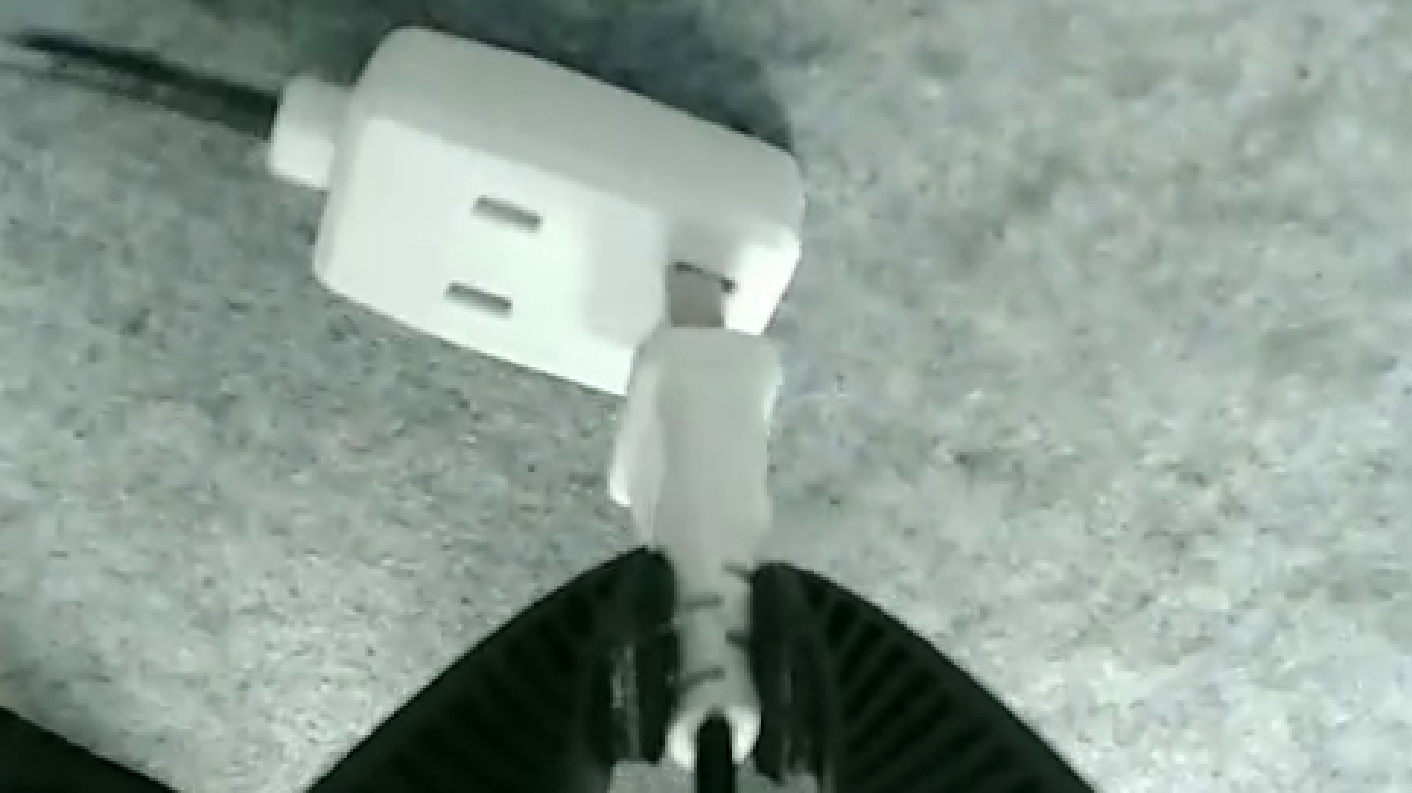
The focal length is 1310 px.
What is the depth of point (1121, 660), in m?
0.200
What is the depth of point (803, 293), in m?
0.161
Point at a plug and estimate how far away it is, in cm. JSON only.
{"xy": [517, 205], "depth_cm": 13.7}
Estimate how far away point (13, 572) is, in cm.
19.3
